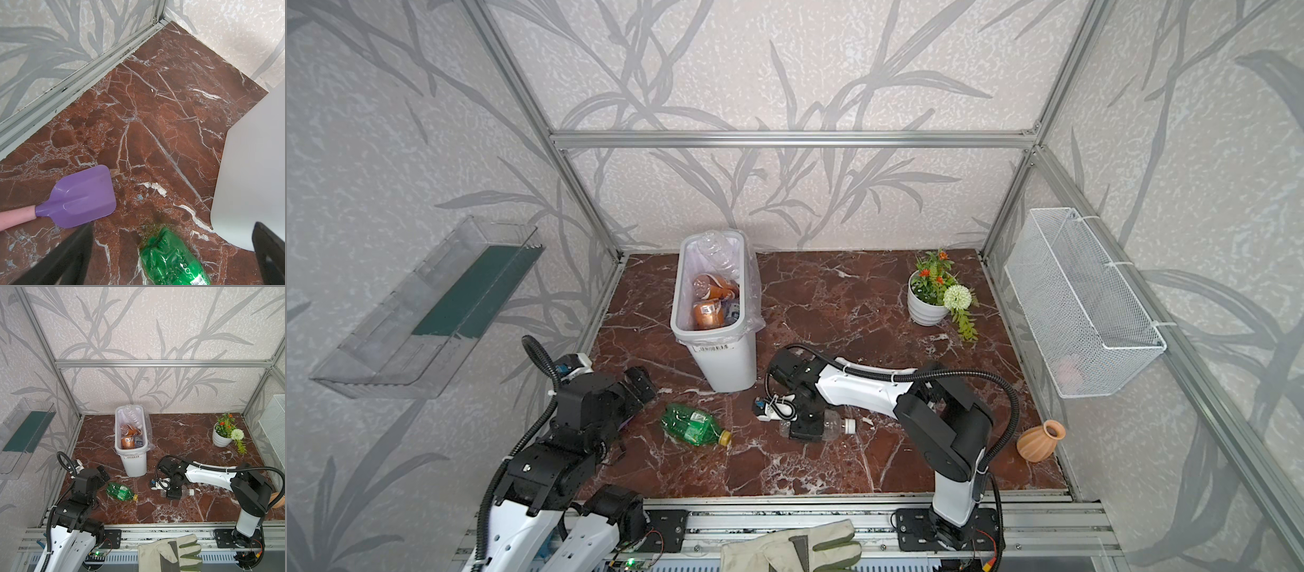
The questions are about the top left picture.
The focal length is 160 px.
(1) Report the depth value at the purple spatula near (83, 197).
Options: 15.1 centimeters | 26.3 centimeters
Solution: 26.3 centimeters
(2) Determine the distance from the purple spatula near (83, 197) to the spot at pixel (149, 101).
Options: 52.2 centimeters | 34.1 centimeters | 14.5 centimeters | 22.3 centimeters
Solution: 22.3 centimeters
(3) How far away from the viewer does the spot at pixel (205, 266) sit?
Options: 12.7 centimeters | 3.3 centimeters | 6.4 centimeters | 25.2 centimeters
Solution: 25.2 centimeters
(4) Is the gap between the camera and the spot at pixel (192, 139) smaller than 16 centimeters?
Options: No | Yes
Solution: No
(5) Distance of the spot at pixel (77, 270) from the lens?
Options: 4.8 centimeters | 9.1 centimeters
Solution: 9.1 centimeters
